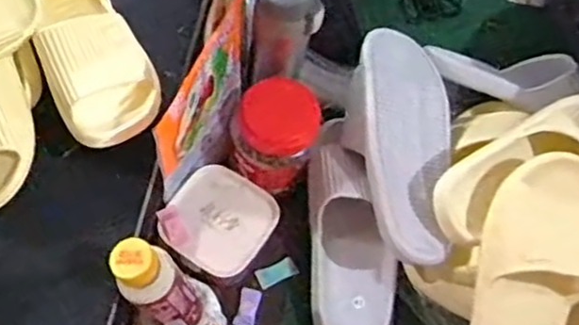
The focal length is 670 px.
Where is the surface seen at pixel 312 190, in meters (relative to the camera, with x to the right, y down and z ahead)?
(0.025, 0.032, 0.771)

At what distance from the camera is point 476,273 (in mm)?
695

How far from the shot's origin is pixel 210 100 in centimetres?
69.9

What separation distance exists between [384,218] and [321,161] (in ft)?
0.34

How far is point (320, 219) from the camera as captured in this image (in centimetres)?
75.3

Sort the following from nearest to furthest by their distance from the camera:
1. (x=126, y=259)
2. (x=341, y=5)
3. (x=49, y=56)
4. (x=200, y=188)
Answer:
(x=126, y=259)
(x=49, y=56)
(x=200, y=188)
(x=341, y=5)

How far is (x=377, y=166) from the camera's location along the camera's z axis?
0.72 meters

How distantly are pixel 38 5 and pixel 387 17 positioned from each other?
500 mm

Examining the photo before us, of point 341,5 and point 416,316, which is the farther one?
point 341,5

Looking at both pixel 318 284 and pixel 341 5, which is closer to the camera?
pixel 318 284

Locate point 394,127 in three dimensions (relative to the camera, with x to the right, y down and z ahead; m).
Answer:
(0.111, -0.037, 0.738)

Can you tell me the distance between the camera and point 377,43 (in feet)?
2.58

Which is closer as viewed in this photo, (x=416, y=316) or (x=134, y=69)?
(x=134, y=69)

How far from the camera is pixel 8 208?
653mm

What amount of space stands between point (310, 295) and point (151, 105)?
27.5cm

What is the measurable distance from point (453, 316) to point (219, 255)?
10.25 inches

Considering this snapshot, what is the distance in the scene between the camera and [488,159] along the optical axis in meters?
0.72

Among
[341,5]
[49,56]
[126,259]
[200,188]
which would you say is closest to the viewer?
[126,259]

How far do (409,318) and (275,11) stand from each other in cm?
36.7

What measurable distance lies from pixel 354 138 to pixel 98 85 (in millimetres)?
296

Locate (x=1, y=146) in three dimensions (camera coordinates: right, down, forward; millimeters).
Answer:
(-279, -16, 626)

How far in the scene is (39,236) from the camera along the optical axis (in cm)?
66.0

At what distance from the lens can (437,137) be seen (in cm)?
75.8
